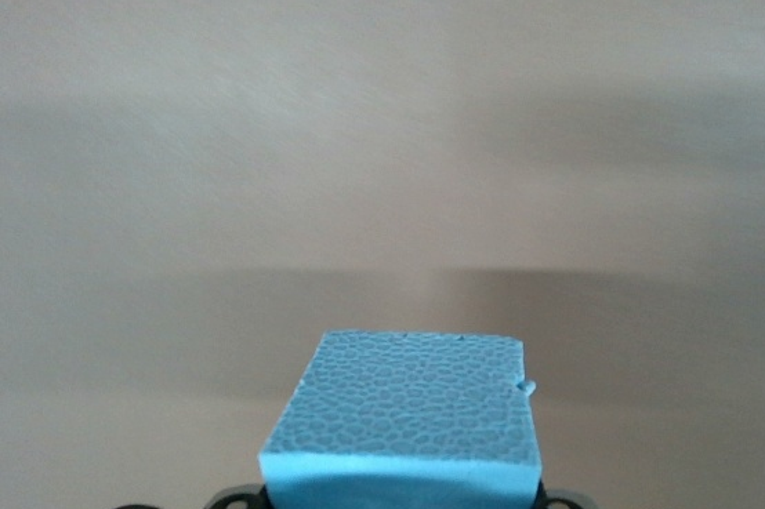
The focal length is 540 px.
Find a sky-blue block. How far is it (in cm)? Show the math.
Location: (401, 455)
Opposite edges: (261, 466), (540, 466)
Size in the image = 540 - 261 = 279 px
Real size: about 5.8 cm
Depth = focal length * real size / size in the image = 540 * 5.8 / 279 = 11.2 cm
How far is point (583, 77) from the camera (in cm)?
22.2
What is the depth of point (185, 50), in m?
0.23
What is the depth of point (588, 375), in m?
0.26
